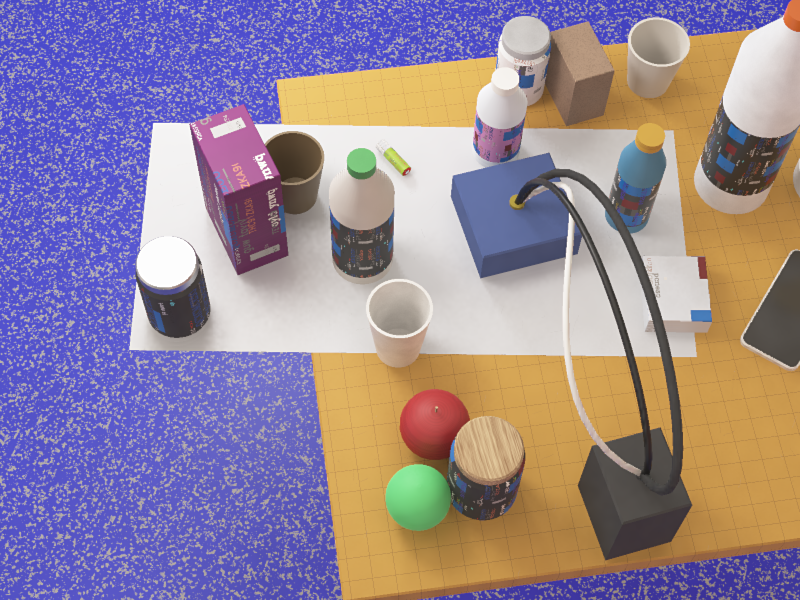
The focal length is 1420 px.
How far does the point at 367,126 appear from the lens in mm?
1691

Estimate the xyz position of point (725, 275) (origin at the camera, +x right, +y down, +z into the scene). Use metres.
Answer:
(0.369, -0.028, 1.603)

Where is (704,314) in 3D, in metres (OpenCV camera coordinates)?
(0.333, 0.016, 1.547)

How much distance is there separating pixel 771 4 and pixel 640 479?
1.599m

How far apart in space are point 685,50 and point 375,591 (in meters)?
0.728

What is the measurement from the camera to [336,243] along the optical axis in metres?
1.537

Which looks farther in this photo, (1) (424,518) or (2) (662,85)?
(2) (662,85)

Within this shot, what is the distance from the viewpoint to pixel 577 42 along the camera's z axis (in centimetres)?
164.3

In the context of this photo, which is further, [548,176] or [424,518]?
[548,176]

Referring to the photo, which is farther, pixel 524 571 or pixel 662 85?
pixel 662 85

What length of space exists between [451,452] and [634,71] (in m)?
0.558

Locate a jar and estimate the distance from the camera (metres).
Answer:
(526,53), 1.615 metres

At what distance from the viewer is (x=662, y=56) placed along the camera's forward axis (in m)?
1.718

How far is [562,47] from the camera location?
64.54 inches

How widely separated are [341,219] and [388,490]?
0.286m

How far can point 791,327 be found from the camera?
156.4 cm

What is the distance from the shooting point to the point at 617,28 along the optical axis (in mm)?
2663

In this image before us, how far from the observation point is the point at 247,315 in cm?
156.8
